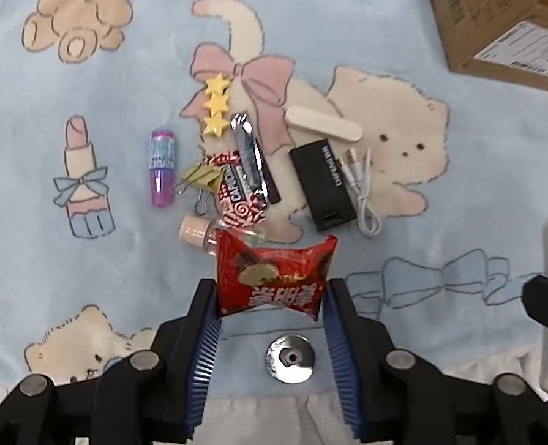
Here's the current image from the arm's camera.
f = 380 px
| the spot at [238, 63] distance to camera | 26.7 cm. |
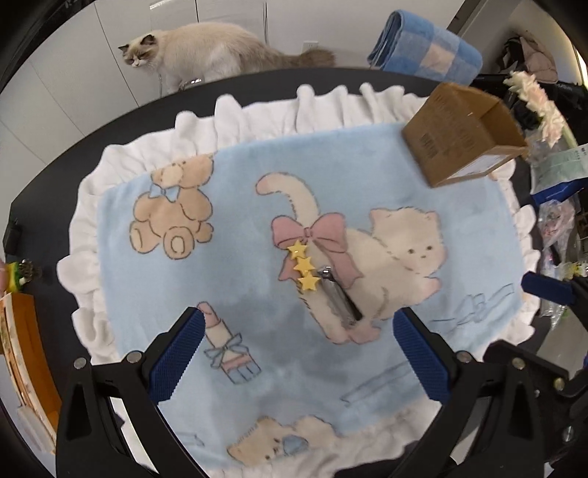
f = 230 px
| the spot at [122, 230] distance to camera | 19.7 cm. |
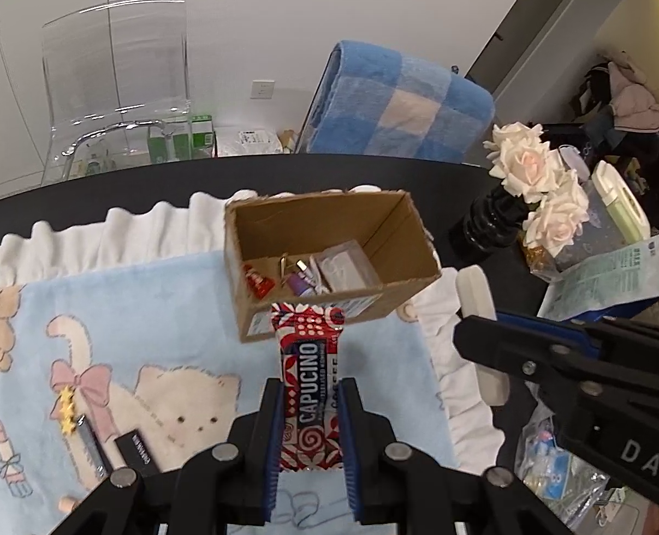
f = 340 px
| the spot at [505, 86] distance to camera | 202.0 cm. |
